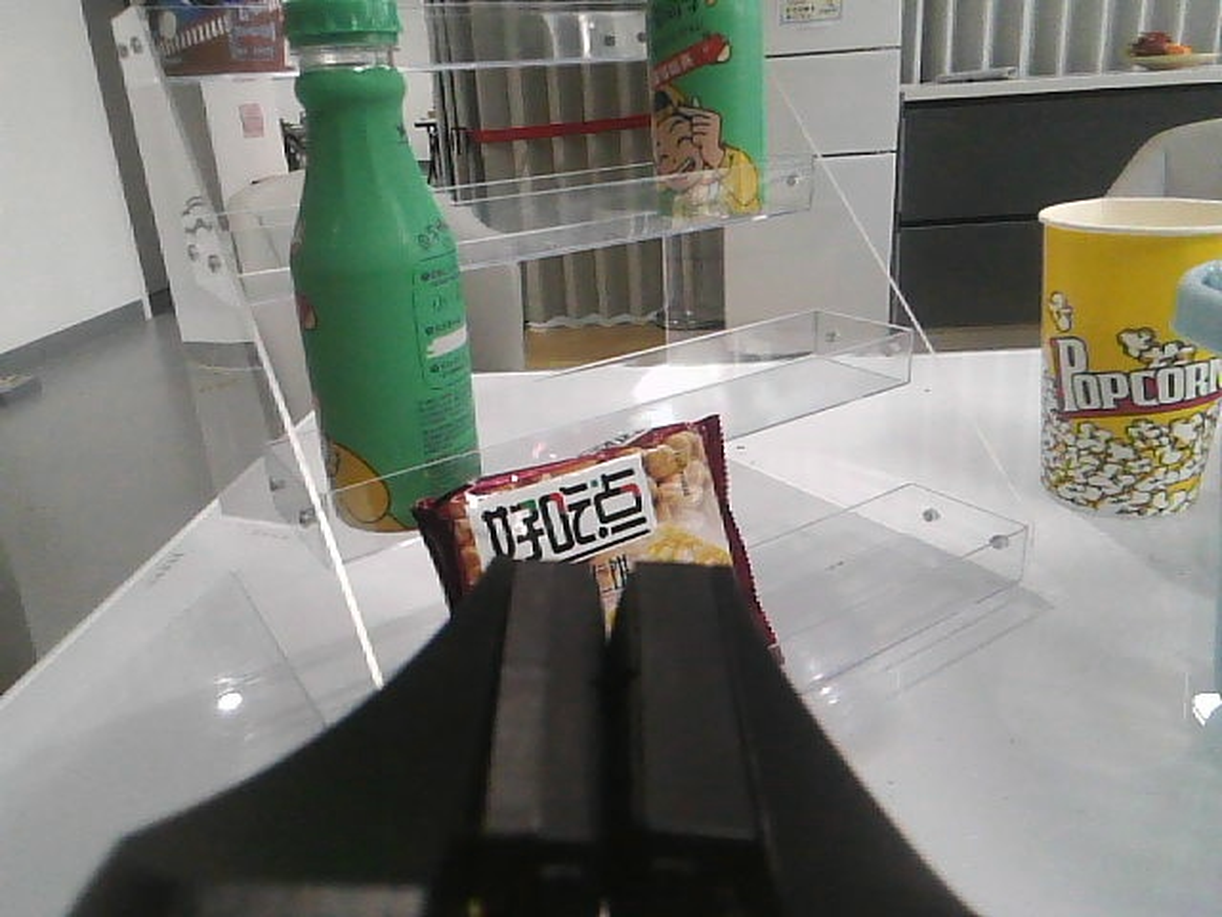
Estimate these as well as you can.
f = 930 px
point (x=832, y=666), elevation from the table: 0.0 centimeters
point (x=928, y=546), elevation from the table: 0.0 centimeters
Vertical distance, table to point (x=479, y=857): 21.5 centimeters
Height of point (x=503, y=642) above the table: 21.6 centimeters
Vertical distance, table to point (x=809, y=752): 21.3 centimeters
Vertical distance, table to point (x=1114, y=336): 11.6 centimeters
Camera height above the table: 26.8 centimeters
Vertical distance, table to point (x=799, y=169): 21.4 centimeters
